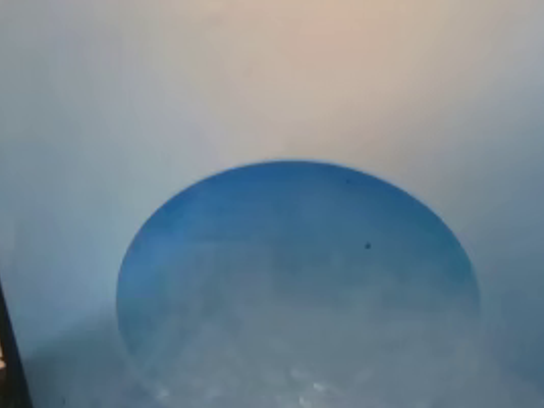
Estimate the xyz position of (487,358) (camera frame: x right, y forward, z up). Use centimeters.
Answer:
(2.7, 8.0, -1.9)

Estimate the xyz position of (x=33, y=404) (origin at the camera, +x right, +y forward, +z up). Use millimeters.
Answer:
(-31, 90, -26)

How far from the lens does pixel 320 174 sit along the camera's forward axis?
0.069 meters

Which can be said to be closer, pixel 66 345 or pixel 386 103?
pixel 386 103

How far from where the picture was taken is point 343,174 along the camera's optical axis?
0.069 m

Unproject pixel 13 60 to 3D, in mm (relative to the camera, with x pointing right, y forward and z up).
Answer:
(-25, 66, 14)

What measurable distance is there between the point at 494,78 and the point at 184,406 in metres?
0.057

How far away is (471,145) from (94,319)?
0.049 meters

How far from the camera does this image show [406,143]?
0.067 meters

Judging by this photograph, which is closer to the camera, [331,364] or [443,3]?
[443,3]

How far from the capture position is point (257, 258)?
0.248 feet

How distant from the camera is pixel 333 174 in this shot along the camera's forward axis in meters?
0.069

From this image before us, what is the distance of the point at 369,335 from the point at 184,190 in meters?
0.029

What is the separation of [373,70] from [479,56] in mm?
10

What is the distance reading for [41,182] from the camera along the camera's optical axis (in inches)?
2.87

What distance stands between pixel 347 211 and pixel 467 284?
0.017 metres

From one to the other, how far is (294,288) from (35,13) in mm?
40

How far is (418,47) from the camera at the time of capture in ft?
0.203

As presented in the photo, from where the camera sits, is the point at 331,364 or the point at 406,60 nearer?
the point at 406,60

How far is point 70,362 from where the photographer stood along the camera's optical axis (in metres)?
0.086

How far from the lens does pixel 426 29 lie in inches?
2.40
